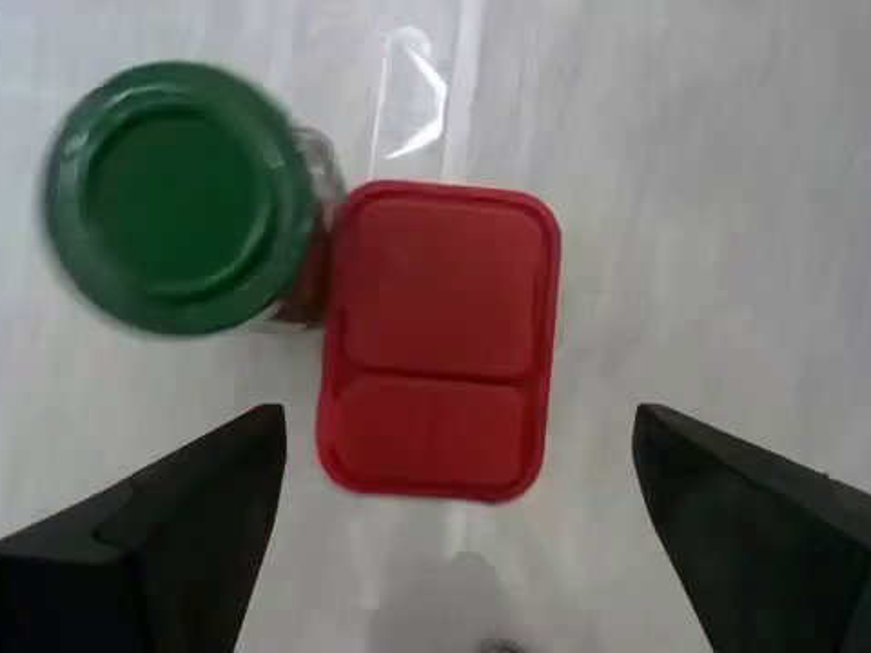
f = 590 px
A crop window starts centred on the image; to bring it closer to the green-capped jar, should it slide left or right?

left

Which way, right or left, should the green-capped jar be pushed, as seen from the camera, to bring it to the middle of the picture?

right

